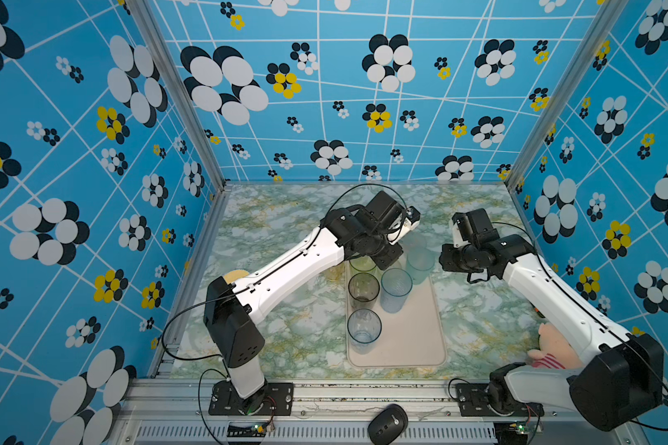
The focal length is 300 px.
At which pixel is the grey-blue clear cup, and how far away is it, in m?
(363, 330), 0.842 m
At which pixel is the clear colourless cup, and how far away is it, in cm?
(413, 240), 97.7 cm
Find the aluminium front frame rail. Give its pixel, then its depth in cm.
(339, 411), 73.9 cm
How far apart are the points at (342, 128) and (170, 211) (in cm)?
62.7
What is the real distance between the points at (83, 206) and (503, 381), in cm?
95.3
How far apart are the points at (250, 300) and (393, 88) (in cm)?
79.6
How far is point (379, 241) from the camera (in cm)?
62.2
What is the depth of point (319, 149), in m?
1.159
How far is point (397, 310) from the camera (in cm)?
88.8
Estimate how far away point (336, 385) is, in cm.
78.7
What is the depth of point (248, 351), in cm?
47.1
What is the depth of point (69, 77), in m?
0.601
